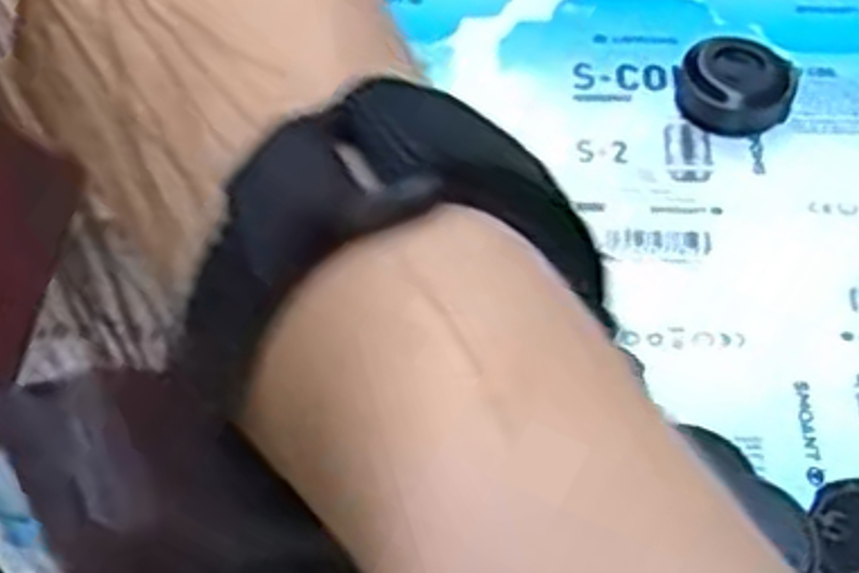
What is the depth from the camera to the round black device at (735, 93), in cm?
35.5
